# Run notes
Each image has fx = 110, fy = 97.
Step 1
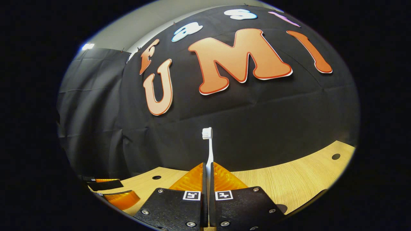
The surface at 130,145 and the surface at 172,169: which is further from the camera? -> The surface at 130,145.
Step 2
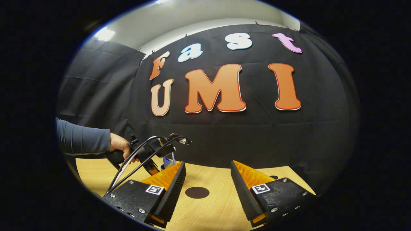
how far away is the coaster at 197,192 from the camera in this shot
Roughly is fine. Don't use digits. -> Thirty-three centimetres.
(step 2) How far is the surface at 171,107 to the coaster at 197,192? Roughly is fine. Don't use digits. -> Sixty centimetres.
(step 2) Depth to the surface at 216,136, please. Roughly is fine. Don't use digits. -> Fifty-four centimetres.
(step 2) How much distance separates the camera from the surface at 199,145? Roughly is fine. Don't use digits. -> Fifty-nine centimetres.
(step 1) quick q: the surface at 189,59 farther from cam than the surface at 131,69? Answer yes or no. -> No.
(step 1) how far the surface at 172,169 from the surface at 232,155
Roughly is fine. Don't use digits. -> Forty-one centimetres.
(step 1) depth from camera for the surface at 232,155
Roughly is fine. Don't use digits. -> Thirty-seven centimetres.
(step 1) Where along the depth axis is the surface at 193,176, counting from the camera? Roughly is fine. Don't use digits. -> Ten centimetres.
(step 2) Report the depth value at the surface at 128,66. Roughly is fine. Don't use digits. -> Seventy-six centimetres.
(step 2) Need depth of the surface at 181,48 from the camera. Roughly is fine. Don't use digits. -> Sixty-six centimetres.
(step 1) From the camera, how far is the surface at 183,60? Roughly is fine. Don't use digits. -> Thirty-nine centimetres.
